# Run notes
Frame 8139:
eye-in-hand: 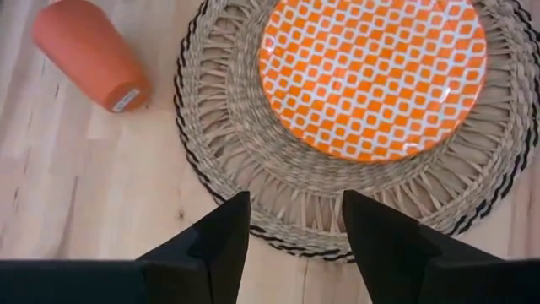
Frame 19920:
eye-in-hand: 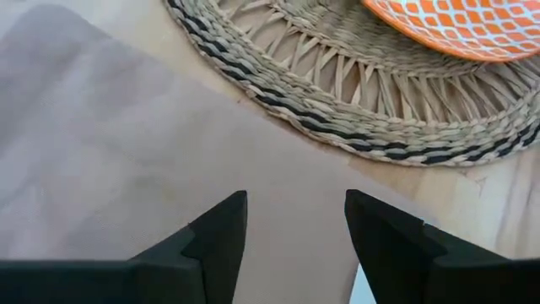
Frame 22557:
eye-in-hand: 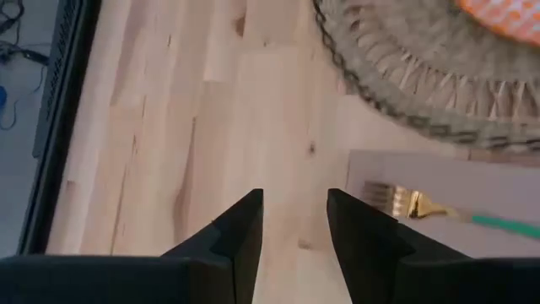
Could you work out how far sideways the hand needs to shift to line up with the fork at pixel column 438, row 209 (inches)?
Right by 5.4 in
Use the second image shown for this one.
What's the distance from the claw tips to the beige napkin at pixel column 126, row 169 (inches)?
3.3 in
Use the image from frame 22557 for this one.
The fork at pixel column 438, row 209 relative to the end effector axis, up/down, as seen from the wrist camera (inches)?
Down by 2.9 in
